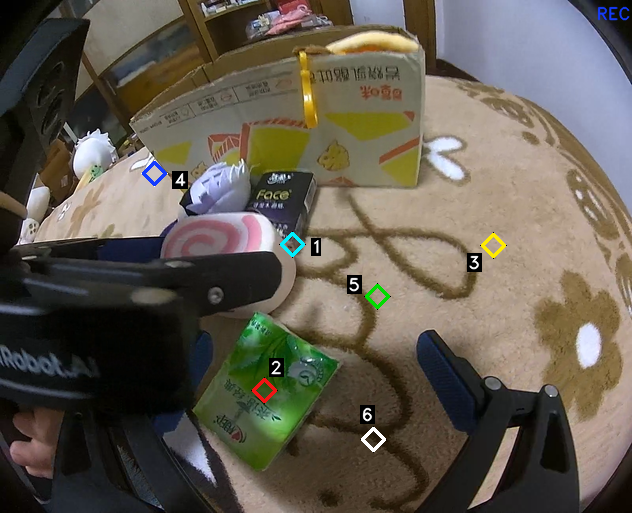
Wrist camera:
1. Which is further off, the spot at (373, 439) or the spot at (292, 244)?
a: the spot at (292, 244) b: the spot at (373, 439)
a
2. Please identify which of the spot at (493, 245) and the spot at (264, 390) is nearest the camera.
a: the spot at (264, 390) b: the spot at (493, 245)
a
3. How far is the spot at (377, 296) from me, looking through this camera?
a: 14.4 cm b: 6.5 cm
a
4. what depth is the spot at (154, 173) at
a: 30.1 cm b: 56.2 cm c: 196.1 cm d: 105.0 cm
a
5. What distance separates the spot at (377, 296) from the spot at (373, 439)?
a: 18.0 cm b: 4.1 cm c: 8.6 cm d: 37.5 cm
c
